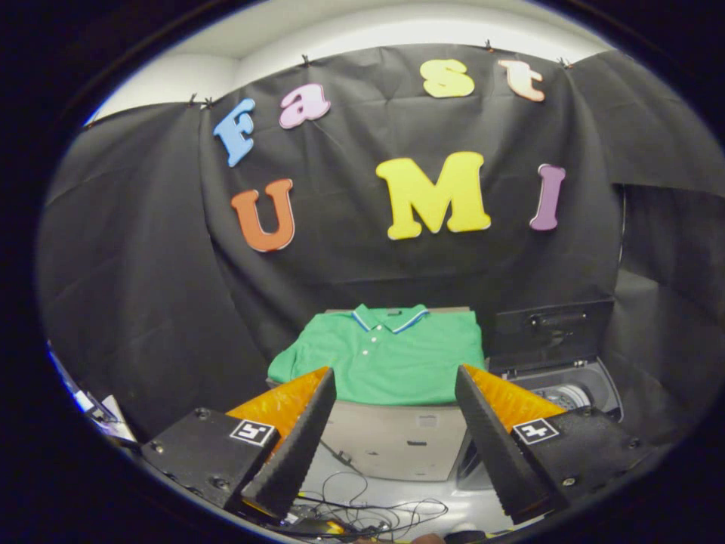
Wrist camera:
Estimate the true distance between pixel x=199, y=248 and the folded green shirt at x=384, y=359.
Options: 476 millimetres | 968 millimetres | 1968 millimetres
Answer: 968 millimetres
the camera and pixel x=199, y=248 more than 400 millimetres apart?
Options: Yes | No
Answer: Yes
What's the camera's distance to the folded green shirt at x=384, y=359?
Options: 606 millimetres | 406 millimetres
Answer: 406 millimetres
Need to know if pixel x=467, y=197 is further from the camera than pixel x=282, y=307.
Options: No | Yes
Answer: No
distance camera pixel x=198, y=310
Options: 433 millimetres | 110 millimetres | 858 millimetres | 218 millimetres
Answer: 858 millimetres
